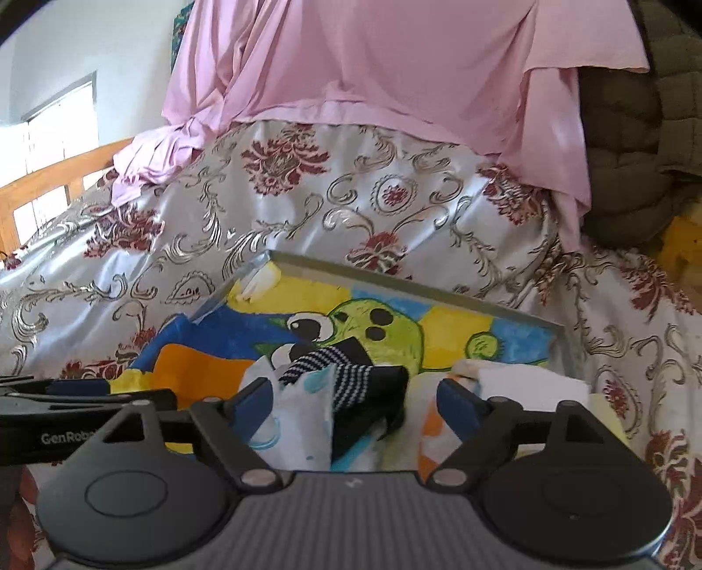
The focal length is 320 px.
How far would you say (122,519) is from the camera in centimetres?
3.5

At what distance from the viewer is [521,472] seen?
0.053 metres

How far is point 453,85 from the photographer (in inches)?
24.15

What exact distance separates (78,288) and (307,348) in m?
0.281

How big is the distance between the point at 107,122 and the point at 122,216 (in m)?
1.005

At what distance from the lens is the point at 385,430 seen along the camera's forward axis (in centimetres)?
17.6

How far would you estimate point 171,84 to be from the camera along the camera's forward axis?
2.280 feet

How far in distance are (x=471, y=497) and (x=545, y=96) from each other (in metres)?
0.590

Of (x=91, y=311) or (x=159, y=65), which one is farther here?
(x=159, y=65)

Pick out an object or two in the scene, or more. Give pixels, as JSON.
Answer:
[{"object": "white printed cloth", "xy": [298, 421]}]

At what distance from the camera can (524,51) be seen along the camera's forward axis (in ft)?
1.625

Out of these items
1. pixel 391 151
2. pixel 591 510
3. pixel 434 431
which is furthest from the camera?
pixel 391 151

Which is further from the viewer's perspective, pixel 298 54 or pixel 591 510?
pixel 298 54

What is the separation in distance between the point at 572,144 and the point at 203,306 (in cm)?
57.0

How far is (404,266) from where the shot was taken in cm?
36.1

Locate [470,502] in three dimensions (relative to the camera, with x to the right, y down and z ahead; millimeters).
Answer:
(21, 36, 48)

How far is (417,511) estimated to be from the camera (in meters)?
0.047

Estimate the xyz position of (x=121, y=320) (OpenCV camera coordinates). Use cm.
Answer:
(-26.5, 1.9, 29.8)
